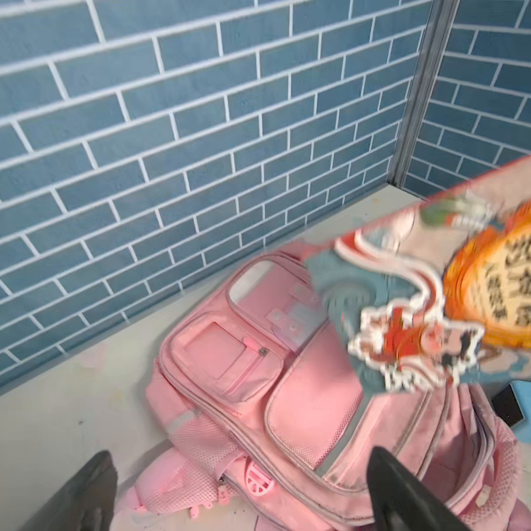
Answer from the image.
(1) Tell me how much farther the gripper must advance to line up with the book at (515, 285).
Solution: 13.1cm.
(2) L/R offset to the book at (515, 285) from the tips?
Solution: Right: 20.4cm.
